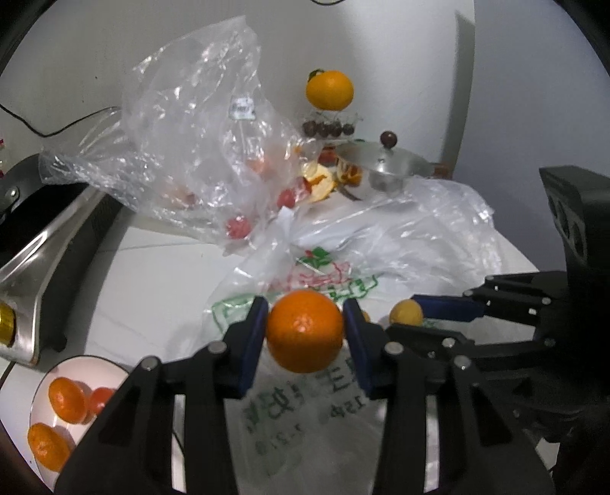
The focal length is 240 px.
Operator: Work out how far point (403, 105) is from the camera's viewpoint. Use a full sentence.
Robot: The distance from the camera to point (403, 105) is 56.6 cm.
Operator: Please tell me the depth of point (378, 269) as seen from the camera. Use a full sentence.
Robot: By my estimate, point (378, 269) is 22.8 cm from the camera.
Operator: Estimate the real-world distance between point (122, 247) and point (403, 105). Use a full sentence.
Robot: The vector from point (122, 247) to point (403, 105) has a length of 76.8 cm.
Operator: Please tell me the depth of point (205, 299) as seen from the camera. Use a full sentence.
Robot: The camera is separated from point (205, 299) by 20.4 cm.
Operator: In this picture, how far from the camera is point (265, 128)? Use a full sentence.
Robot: The camera sees point (265, 128) at a depth of 25.5 cm.
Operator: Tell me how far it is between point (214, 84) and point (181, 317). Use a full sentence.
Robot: The segment joining point (214, 84) and point (181, 317) has a length of 23.8 cm.
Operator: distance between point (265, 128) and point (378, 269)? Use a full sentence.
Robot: The Euclidean distance from point (265, 128) to point (378, 269) measures 20.8 cm.
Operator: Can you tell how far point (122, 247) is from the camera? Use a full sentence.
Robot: Looking through the camera, point (122, 247) is about 25.3 cm away.
